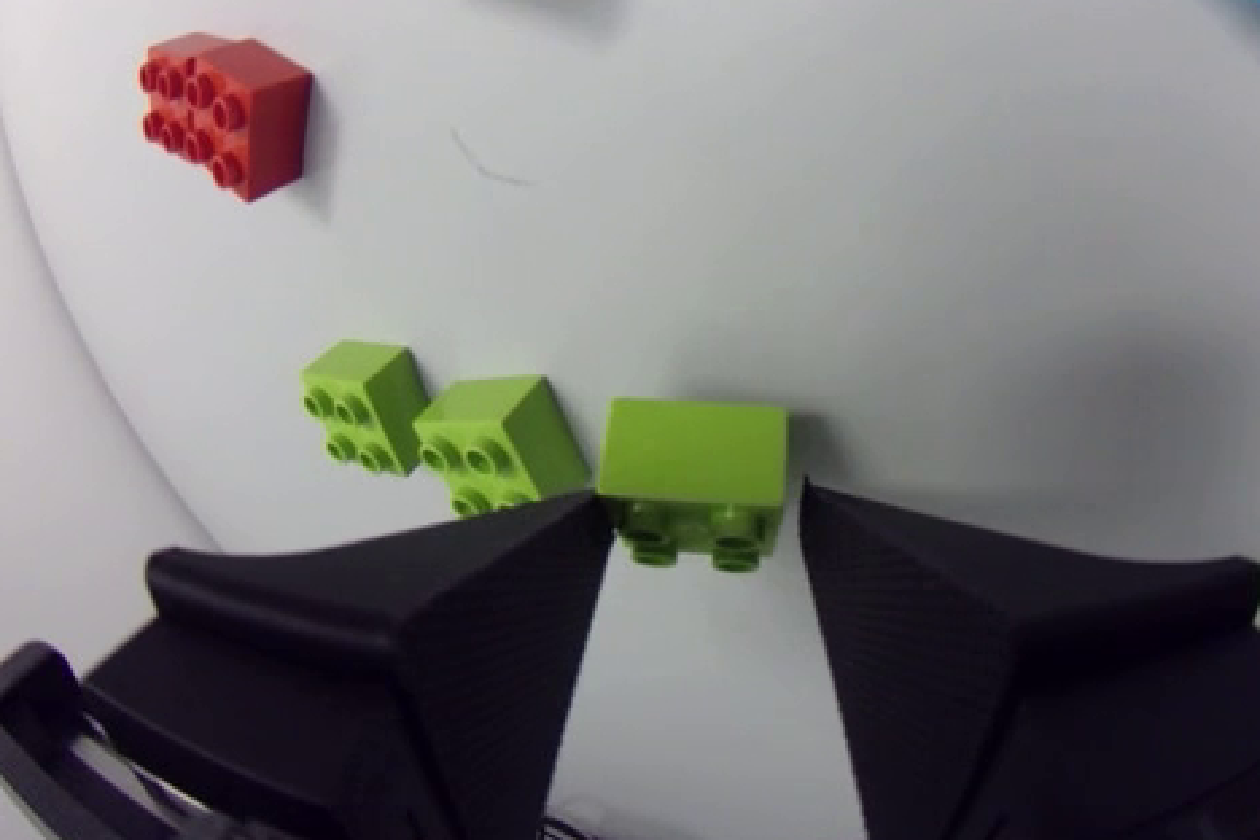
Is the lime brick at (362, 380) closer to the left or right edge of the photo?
Left.
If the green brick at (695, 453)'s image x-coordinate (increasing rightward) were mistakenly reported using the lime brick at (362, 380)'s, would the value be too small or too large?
Too small.
